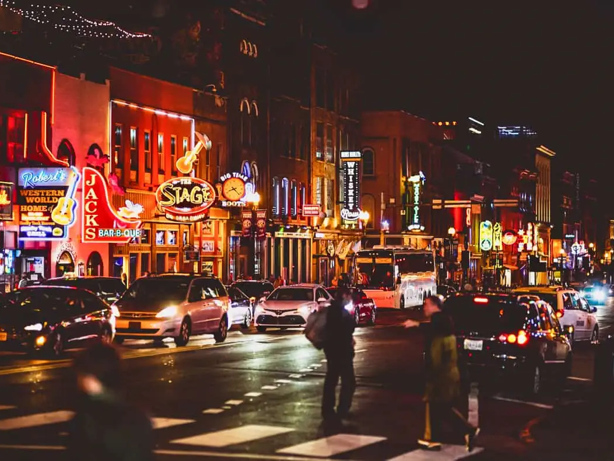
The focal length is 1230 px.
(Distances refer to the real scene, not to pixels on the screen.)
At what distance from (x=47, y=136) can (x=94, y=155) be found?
265 centimetres

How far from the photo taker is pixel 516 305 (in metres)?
21.3

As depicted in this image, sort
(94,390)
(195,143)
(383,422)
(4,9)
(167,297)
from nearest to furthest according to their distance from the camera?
(94,390) → (383,422) → (167,297) → (4,9) → (195,143)

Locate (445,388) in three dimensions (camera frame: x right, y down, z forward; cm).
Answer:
(163, 186, 1448)

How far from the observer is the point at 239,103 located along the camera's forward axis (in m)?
64.6

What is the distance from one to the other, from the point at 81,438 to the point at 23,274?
126 feet

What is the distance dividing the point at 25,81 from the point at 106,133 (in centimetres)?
600

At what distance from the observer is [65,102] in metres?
47.6

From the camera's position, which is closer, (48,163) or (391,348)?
(391,348)

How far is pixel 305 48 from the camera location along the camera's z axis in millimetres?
75505

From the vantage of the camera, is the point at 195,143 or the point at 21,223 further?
the point at 195,143

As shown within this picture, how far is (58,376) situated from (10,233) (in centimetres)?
2289

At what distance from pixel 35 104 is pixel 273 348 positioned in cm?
1909

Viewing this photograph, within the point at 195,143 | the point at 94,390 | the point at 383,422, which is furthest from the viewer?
the point at 195,143

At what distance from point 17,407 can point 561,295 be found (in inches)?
737

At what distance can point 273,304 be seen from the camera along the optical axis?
38.6m

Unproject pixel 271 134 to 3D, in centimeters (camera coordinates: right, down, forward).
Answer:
(-198, -534, 6846)

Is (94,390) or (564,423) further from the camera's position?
(564,423)

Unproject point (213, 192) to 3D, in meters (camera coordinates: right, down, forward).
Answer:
(-3.61, -1.48, 47.66)

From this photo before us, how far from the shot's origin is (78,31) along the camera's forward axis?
49.7 meters

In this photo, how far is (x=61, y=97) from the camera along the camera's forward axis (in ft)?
155

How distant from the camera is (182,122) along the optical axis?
188 ft

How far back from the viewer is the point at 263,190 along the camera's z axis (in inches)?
2651
